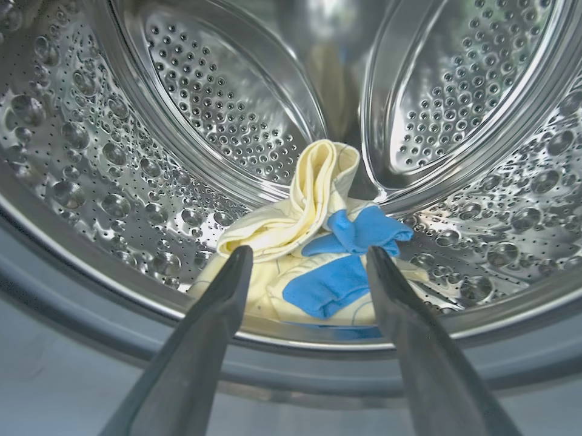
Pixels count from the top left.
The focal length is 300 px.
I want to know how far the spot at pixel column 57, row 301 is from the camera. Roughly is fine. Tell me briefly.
Its depth is about 5 inches.

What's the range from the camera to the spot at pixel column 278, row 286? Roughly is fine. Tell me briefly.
Approximately 9 inches.

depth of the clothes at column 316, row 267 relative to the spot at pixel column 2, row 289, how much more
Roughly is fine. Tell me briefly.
Around 5 inches deeper.

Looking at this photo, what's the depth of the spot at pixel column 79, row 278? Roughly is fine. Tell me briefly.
Around 6 inches.

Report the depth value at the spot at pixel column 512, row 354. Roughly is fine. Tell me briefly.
Somewhere near 5 inches.

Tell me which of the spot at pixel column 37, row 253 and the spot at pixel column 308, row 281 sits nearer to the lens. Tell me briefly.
Should be the spot at pixel column 37, row 253.

